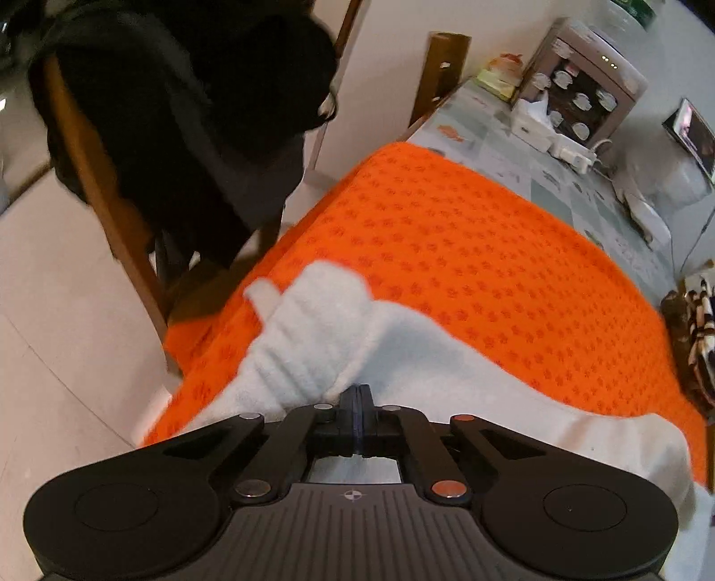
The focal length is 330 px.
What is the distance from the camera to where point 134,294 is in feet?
3.056

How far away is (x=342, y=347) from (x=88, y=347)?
1062 mm

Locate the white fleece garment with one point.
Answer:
(402, 358)

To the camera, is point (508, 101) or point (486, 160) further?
point (508, 101)

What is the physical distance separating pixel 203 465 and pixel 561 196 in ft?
2.123

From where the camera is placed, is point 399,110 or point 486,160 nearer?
point 486,160

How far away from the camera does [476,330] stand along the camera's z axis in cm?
26.3

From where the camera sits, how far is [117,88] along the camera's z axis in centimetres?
23.3

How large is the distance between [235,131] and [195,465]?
418 millimetres

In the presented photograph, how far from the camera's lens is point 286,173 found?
48.2cm

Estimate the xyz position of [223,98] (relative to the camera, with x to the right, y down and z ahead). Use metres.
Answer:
(-0.156, -0.258, 0.322)

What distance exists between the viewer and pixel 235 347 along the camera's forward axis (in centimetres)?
19.5

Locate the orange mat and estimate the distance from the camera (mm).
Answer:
(469, 250), 311 mm

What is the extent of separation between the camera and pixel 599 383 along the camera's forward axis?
0.292m

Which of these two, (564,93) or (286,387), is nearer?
(286,387)

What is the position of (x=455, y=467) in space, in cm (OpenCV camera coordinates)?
(2.4, 3.5, 6.9)

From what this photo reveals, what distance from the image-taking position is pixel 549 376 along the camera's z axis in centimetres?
26.8

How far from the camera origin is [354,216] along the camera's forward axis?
0.942 ft
